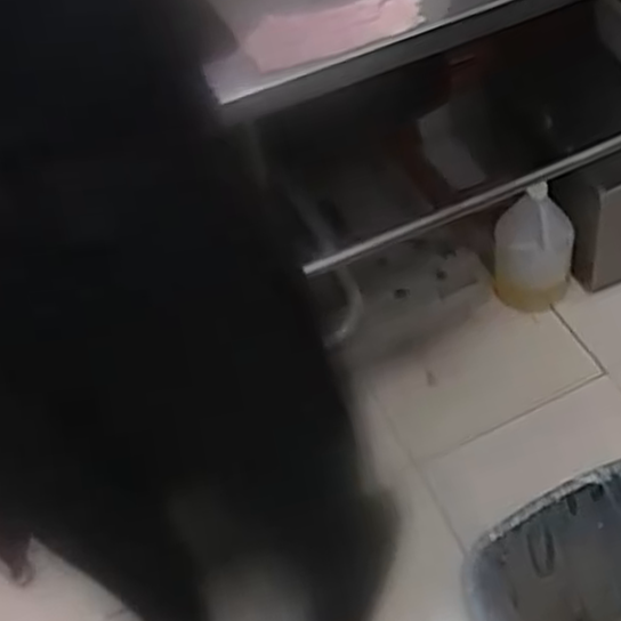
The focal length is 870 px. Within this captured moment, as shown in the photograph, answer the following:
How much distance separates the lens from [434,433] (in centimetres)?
156.7

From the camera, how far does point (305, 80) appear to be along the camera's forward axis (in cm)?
96.2

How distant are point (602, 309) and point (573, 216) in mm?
232

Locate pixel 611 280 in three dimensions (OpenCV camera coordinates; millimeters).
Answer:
(585, -58, 1653)

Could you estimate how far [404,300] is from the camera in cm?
151.5

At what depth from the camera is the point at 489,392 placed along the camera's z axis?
1.56 metres

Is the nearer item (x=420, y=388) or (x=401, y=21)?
(x=401, y=21)

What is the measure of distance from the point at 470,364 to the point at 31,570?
2.589 ft

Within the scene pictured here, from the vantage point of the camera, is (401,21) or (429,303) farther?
(429,303)

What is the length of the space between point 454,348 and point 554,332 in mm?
185

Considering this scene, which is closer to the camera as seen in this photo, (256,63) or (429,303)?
(256,63)

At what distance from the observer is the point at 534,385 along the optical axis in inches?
60.98

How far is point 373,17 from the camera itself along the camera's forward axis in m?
1.00

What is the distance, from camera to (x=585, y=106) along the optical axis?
1.44 metres

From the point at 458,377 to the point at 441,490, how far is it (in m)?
0.20

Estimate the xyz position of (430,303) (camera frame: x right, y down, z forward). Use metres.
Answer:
(0.210, -0.014, 1.500)

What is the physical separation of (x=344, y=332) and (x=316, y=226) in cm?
26.0

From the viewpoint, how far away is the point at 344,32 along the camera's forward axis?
1.00m

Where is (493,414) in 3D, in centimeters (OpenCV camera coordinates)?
(32.5, 18.1, 154.9)

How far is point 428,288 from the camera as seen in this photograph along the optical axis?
4.895 feet

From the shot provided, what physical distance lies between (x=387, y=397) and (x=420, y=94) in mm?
558
